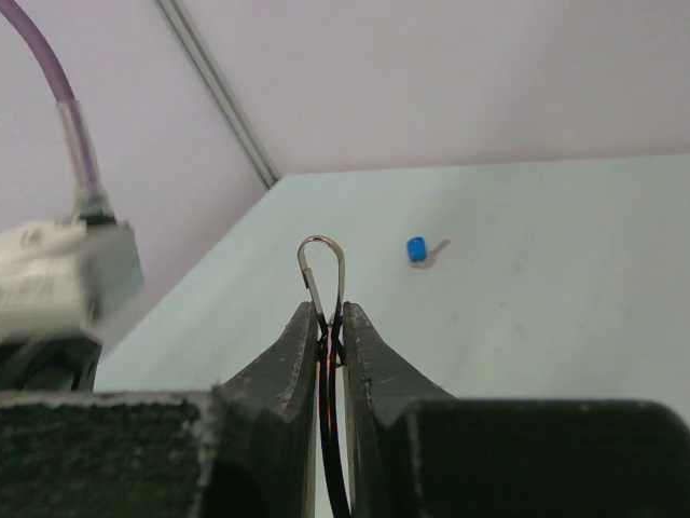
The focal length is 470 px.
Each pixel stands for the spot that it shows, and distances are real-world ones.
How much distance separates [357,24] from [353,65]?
0.196ft

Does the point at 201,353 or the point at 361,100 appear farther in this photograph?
the point at 361,100

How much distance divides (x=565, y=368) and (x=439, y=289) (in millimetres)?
158

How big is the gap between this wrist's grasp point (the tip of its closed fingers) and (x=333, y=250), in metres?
0.47

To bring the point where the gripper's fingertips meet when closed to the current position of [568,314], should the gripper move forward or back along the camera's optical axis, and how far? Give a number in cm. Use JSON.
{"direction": "forward", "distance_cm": 26.5}

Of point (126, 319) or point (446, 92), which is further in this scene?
point (126, 319)

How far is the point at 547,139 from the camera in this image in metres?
0.59

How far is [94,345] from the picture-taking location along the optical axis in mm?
195

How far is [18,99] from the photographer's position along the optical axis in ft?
2.04

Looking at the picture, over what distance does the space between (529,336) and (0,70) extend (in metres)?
0.73

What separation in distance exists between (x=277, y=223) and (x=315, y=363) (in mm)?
689

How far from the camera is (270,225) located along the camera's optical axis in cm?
78.1

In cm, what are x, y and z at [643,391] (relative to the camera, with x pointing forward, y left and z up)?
(33.9, -21.7, -9.6)

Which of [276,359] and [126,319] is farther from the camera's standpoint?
[126,319]

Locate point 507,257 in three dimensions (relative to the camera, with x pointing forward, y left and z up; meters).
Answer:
(0.500, -0.173, 0.002)

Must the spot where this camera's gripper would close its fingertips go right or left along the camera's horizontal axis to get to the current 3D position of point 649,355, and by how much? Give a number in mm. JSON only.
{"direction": "right", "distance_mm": 237}

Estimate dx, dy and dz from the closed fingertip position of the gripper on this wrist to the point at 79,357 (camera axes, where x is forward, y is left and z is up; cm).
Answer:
(3.7, 10.5, -2.3)

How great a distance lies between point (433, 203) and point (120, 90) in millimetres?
522

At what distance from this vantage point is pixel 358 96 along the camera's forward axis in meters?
0.70

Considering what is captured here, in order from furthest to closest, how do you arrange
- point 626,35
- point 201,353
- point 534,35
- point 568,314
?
point 201,353
point 534,35
point 626,35
point 568,314

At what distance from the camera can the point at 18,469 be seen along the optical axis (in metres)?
0.03

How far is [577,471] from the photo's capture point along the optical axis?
32 mm

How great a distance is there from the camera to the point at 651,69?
18.81 inches

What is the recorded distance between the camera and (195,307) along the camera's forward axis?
67.9cm

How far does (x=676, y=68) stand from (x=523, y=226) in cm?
20.9

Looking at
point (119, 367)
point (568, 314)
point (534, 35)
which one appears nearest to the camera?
point (568, 314)

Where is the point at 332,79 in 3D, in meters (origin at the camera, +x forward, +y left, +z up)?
(0.703, 0.019, 0.272)
